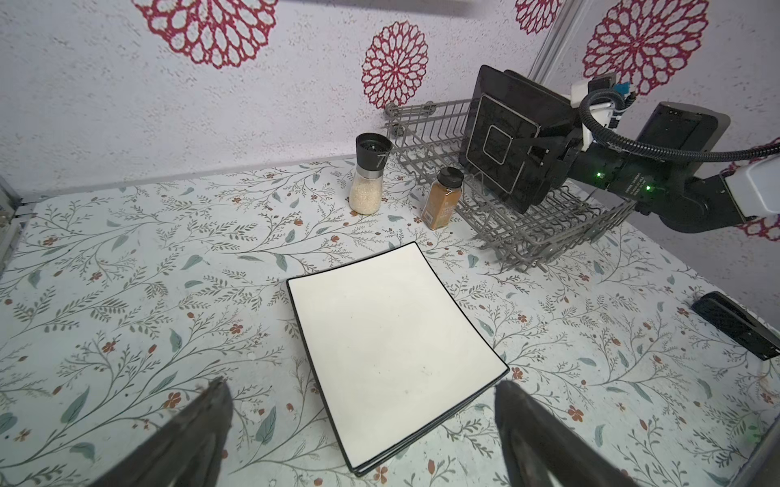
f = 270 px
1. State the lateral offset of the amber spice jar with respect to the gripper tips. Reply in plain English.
Looks like 14.4 cm right.
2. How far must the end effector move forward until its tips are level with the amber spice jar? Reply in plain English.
Roughly 39.2 cm.
